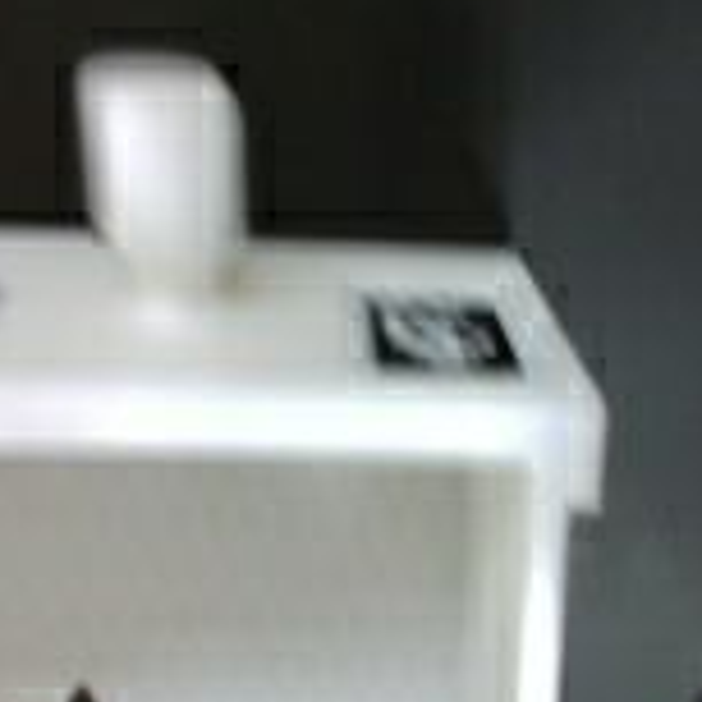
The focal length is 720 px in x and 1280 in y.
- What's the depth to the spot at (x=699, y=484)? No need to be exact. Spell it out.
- Fourteen centimetres.
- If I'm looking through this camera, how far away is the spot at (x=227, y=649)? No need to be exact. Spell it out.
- Fifteen centimetres.
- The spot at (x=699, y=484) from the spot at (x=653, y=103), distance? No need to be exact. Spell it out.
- Five centimetres.
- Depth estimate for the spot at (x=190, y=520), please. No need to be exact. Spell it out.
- Fourteen centimetres.
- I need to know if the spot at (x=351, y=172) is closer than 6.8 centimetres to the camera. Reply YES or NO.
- NO.
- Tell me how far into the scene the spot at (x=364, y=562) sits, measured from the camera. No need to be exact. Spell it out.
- Fourteen centimetres.
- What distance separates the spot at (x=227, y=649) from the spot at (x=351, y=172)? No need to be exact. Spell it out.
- Six centimetres.
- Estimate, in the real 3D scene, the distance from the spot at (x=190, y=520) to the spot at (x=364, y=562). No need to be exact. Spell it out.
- Three centimetres.
